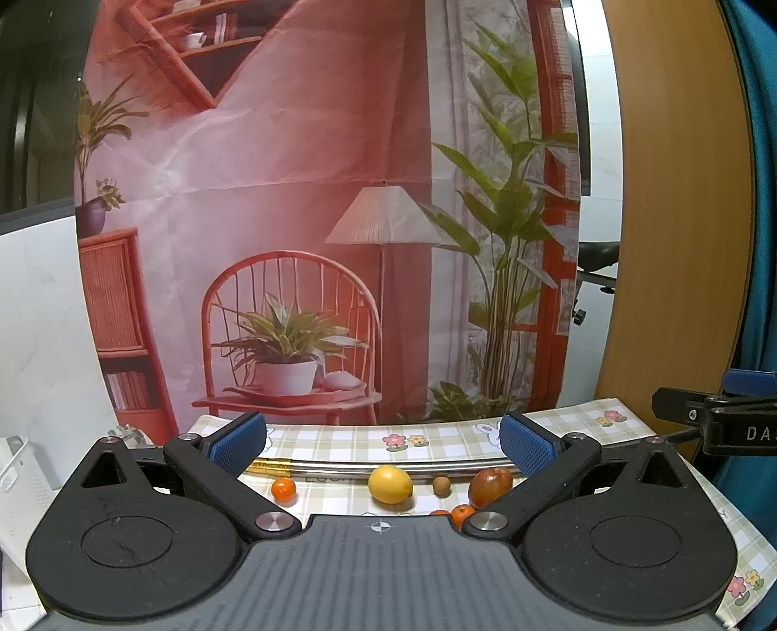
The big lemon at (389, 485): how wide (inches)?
2.4 in
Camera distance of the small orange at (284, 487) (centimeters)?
46.1 cm
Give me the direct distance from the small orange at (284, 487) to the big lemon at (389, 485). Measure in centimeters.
14.8 cm
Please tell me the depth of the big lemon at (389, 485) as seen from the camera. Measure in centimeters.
45.4 cm
